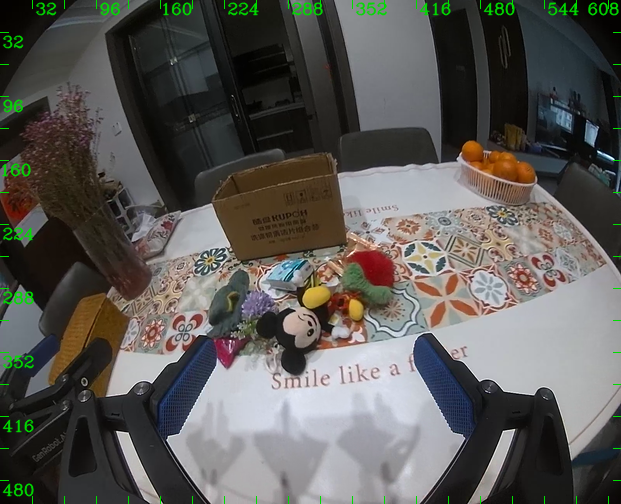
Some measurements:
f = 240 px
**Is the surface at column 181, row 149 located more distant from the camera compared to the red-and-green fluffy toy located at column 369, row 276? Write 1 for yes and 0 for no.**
1

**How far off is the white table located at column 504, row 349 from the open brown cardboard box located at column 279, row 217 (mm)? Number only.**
433

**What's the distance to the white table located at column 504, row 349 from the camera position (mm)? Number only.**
248

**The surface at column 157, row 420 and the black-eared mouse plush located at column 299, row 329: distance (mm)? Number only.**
244

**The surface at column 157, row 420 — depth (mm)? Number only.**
55

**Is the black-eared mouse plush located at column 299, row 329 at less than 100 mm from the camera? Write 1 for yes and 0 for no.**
0

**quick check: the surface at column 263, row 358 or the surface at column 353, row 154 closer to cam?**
surface at column 263, row 358

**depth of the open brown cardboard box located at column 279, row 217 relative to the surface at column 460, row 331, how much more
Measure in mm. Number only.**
131

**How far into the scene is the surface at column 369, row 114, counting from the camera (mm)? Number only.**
1261

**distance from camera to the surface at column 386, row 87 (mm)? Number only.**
1126

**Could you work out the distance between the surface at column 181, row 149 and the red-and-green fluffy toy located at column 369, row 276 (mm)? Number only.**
1799

